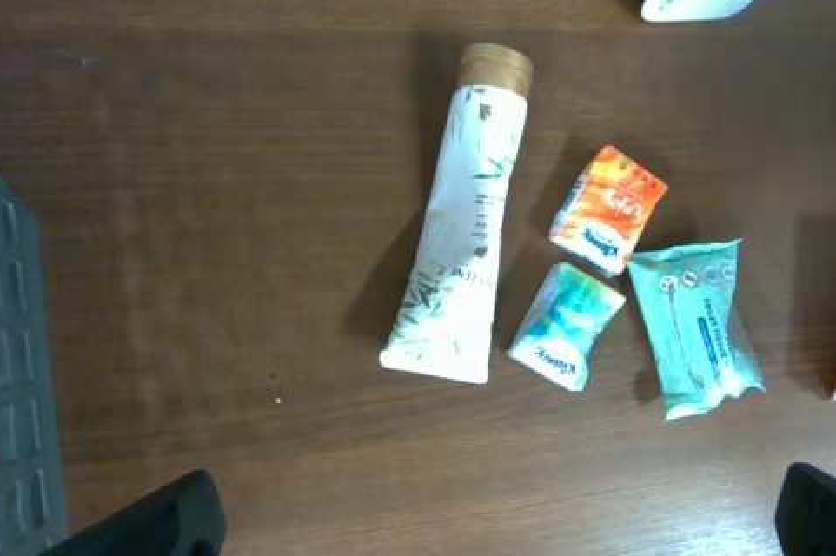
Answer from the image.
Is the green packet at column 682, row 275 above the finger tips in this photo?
Yes
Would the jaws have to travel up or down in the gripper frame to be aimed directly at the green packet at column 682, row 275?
Down
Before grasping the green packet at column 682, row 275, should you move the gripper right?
Yes
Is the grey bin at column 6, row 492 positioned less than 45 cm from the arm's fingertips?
Yes
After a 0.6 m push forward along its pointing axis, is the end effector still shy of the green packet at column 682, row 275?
No
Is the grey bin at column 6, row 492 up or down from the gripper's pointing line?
Down
